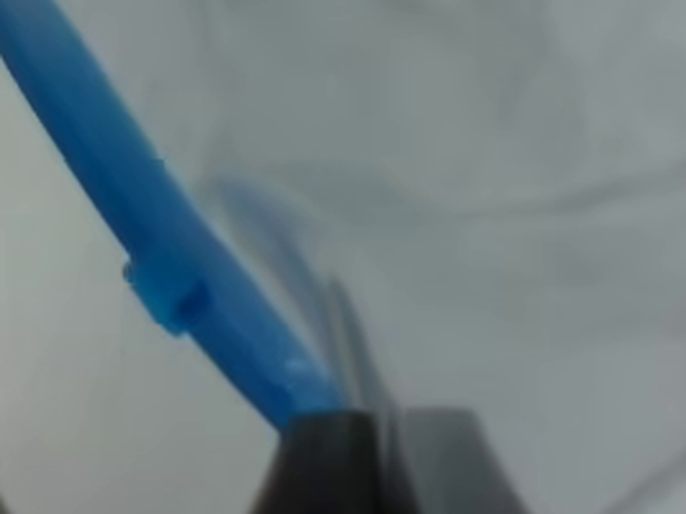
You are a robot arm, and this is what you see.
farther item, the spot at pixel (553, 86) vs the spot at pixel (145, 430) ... The spot at pixel (145, 430)
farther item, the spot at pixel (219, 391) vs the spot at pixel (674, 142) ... The spot at pixel (219, 391)
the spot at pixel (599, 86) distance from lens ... 0.284 metres
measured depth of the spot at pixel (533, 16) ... 0.297 metres
